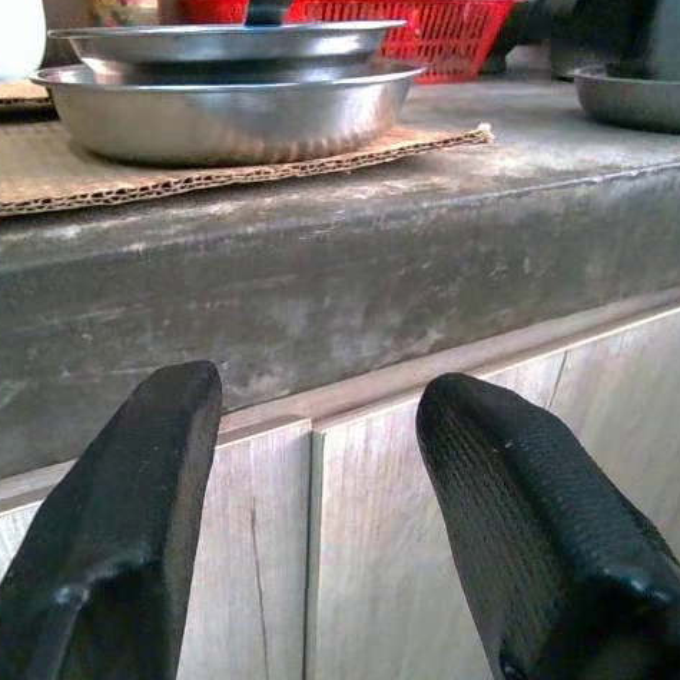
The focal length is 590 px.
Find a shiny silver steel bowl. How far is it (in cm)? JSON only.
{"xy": [216, 53], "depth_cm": 20.5}
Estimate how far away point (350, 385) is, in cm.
24.8
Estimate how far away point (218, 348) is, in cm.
20.9
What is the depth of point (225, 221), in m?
0.200
